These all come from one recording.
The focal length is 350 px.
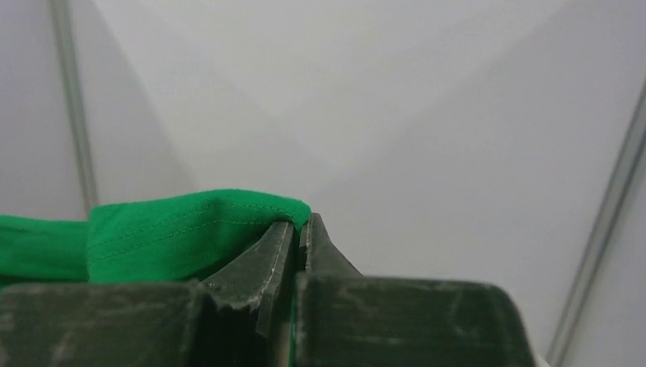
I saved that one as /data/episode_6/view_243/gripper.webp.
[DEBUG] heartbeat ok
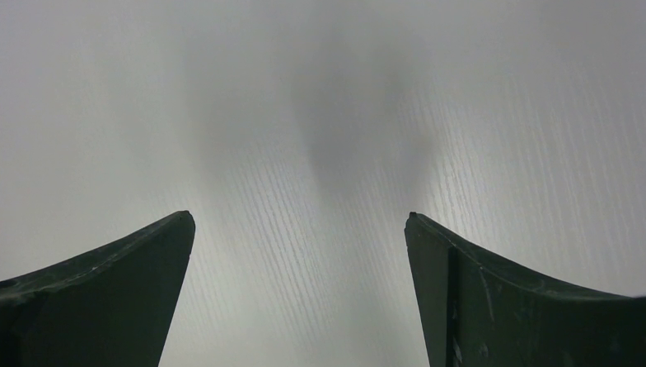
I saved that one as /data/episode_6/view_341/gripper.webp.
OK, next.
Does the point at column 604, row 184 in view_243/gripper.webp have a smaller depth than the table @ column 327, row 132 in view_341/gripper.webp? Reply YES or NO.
NO.
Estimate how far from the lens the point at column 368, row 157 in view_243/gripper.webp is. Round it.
About 73 centimetres.
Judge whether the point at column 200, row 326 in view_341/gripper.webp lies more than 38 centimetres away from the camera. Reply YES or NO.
NO.
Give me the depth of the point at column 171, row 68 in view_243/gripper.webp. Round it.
About 79 centimetres.
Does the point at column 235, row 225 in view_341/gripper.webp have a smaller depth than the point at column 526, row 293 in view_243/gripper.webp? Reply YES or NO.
YES.
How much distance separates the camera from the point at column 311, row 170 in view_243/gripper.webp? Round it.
About 77 centimetres.
